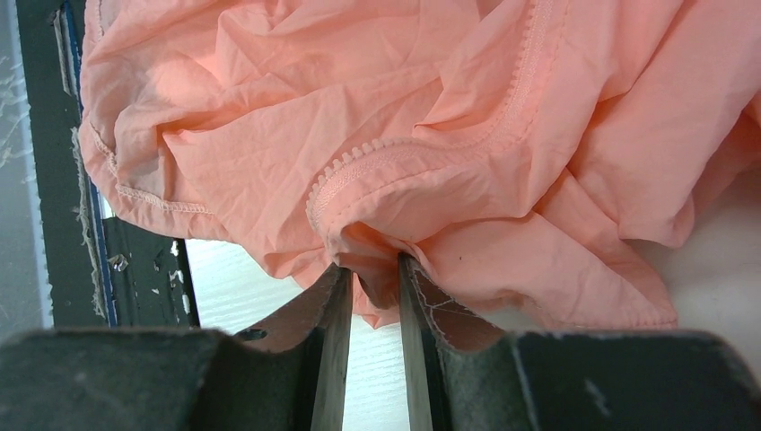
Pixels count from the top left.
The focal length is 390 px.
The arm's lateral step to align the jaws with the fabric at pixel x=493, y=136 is 4.1 cm to the right.
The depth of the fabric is 13.4 cm.
